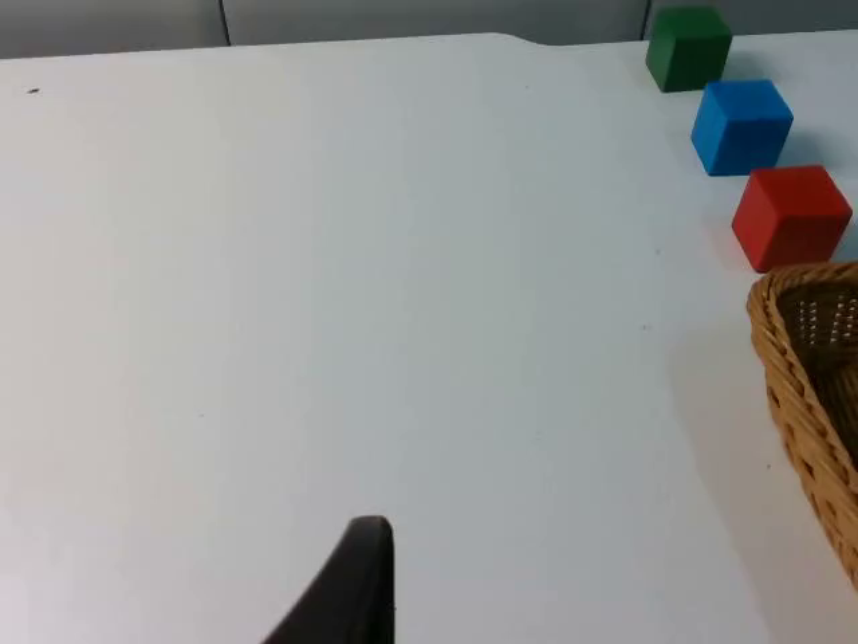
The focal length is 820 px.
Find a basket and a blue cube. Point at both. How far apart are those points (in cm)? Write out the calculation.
Basket: pixel (805, 389), depth ≈ 42.2 cm
Blue cube: pixel (742, 126), depth ≈ 59.5 cm
Gap across the image ≈ 18.0 cm
Depth gap = 59.5 − 42.2 = 17.3 cm
Distance = √(gap across the image² + depth gap²) = √(18.0² + 17.3²) = 25.0 cm
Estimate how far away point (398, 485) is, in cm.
44.7
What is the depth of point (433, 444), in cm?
46.4
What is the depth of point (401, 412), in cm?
47.9
